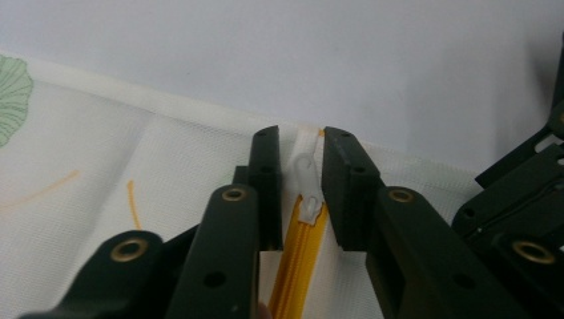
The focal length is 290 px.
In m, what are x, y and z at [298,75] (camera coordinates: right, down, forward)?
(0.008, -0.039, 0.134)

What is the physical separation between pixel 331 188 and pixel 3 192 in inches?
4.85

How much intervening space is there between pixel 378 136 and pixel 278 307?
77 millimetres

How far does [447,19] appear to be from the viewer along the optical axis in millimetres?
150

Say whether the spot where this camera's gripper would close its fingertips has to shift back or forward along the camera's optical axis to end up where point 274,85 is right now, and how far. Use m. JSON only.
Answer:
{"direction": "forward", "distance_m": 0.023}

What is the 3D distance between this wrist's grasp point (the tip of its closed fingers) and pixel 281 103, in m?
0.029

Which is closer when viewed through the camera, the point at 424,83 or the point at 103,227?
the point at 103,227

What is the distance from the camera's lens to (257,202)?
0.224ft

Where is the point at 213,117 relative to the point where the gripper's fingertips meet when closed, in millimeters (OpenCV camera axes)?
(-34, -13, 14)

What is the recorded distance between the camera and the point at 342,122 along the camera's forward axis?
0.124m

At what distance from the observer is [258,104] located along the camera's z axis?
0.414ft

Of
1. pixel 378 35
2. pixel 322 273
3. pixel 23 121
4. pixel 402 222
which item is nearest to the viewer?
pixel 402 222

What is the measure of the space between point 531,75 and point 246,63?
5.37 inches

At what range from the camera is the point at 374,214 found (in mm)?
69

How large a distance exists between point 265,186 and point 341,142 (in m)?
0.028

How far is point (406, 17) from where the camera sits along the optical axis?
0.492 ft

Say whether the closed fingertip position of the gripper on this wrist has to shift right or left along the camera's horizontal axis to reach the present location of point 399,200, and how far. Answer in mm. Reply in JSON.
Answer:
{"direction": "right", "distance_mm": 23}

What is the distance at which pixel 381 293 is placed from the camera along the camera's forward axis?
66mm

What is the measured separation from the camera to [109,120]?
4.79 inches

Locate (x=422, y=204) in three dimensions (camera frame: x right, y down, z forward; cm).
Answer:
(3.3, 1.0, 6.7)

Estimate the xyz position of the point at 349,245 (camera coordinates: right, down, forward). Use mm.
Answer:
(18, 23, 78)

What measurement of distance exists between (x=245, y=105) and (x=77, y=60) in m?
0.083

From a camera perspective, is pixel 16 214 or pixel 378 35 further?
pixel 378 35

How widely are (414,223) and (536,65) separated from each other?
13.8 centimetres

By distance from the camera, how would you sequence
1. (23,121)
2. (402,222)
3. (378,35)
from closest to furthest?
(402,222)
(23,121)
(378,35)

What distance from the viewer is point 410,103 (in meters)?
0.129
